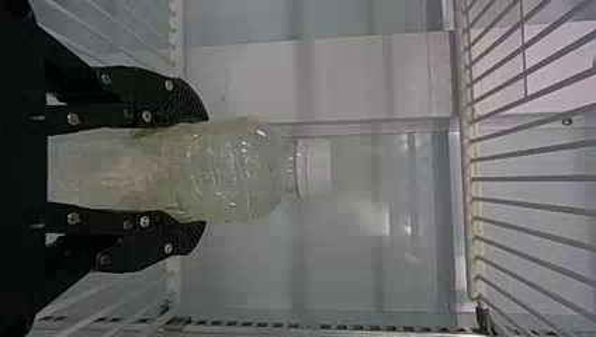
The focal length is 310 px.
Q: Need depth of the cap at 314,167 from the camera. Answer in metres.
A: 0.154 m
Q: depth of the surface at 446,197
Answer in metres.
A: 0.304 m
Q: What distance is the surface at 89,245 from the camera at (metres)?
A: 0.118 m
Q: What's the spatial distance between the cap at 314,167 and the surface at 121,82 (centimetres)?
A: 9.3 cm
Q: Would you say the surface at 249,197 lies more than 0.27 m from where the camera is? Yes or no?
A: no
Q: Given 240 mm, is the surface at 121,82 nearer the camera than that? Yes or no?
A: yes
